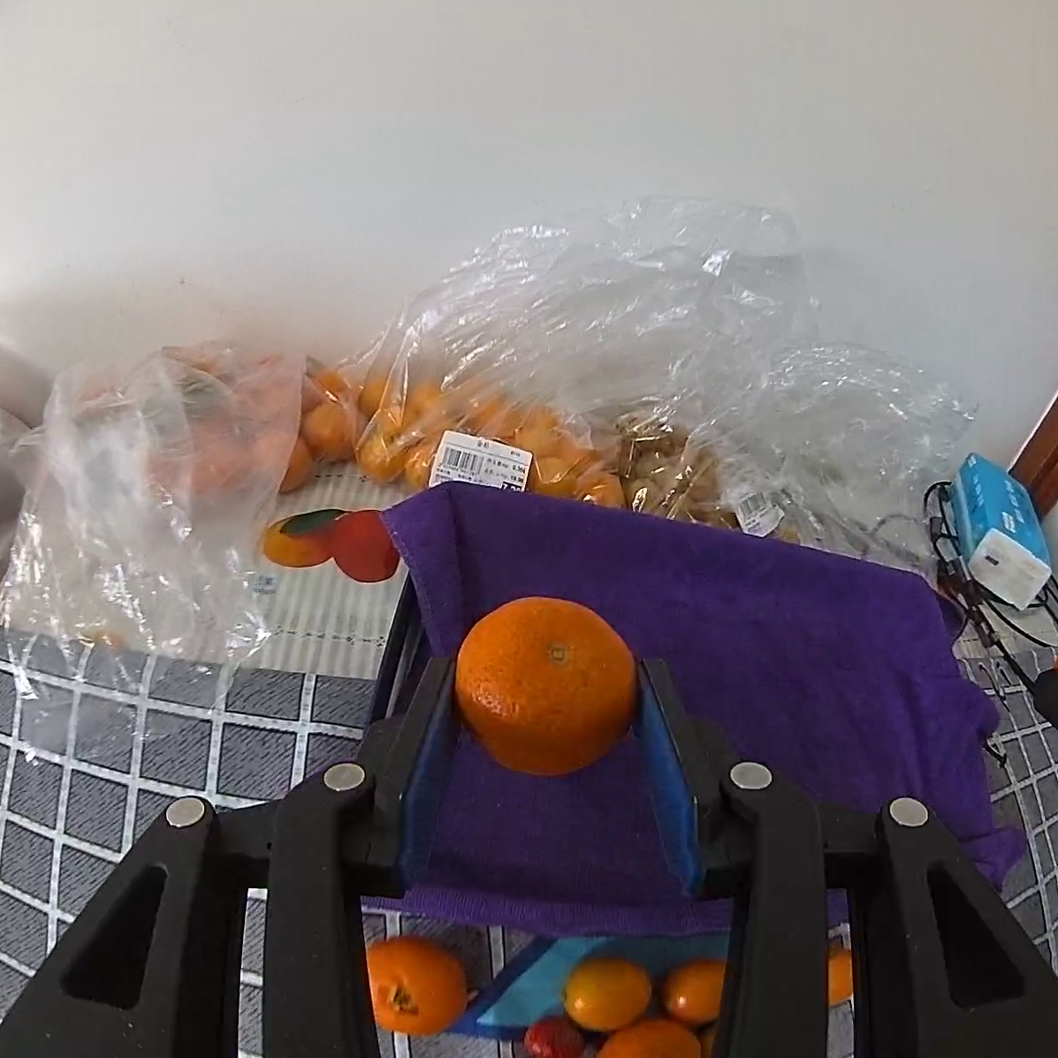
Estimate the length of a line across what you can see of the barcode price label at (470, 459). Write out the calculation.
True span ≈ 5.7 cm
Endpoints: (434, 458), (531, 463)
Span in the image = √((531 − 434)² + (463 − 458)²) = 97 px
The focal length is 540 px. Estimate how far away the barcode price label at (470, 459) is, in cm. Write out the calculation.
Distance = focal length × true span ÷ span in the image = 540 × 5.7 ÷ 97 = 31.7 cm
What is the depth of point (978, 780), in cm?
21.2
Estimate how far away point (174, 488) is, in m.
0.233
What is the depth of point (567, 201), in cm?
30.1
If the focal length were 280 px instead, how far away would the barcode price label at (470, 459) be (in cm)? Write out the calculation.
Distance = focal length × true span ÷ span in the image = 280 × 5.7 ÷ 97 = 16.5 cm
